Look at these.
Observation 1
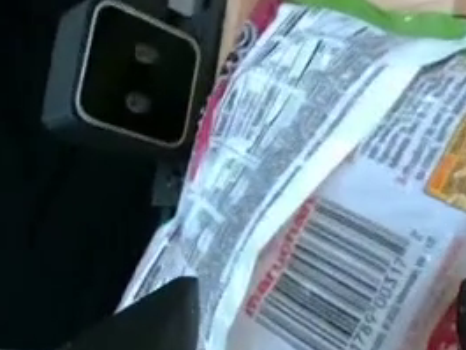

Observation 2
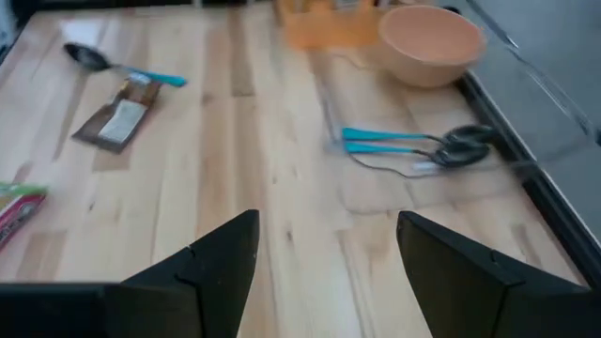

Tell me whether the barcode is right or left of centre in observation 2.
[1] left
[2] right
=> [1]
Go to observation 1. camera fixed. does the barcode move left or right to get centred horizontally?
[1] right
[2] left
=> [2]
